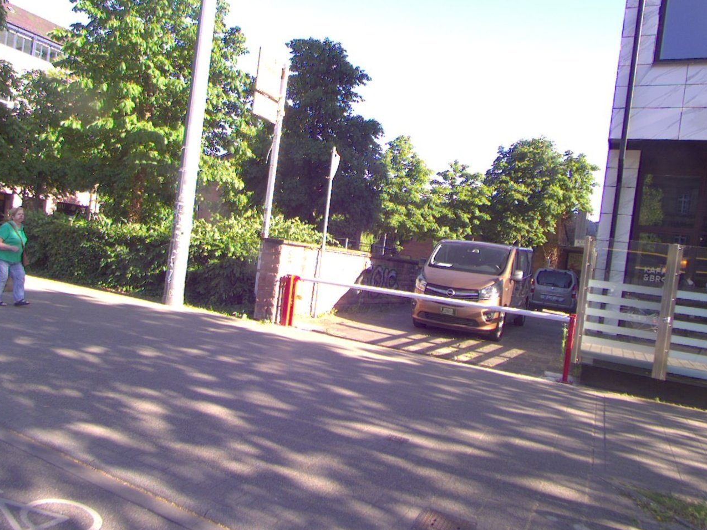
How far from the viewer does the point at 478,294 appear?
10922 millimetres

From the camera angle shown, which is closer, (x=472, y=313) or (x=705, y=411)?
(x=705, y=411)

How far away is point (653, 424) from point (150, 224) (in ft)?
40.8

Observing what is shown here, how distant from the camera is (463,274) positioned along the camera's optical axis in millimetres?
11389

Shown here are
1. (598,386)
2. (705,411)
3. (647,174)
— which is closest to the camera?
(705,411)

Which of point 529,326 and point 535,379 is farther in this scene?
point 529,326

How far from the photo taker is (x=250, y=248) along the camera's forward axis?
11.8m

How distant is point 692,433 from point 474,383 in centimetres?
244

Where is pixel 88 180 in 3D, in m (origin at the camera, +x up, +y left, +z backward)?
(4.22, 13.69, -27.65)

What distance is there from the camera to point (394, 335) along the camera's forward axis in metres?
10.8

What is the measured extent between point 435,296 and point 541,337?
429cm

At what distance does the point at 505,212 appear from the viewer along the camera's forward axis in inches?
1445

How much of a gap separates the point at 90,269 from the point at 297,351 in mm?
7571

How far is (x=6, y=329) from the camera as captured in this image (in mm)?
7025

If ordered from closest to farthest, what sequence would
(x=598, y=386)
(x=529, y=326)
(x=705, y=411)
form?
(x=705, y=411)
(x=598, y=386)
(x=529, y=326)

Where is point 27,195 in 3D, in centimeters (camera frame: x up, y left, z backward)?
(631, 3101, -5040)

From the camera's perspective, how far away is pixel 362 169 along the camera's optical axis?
23196mm

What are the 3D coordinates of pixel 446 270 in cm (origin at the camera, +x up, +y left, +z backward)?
(-12, -193, -1160)

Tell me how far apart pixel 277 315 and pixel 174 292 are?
2.36 meters

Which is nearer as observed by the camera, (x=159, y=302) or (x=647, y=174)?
(x=159, y=302)

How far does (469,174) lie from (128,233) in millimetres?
26697

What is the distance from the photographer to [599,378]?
8221 millimetres

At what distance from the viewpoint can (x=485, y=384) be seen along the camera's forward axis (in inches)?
297
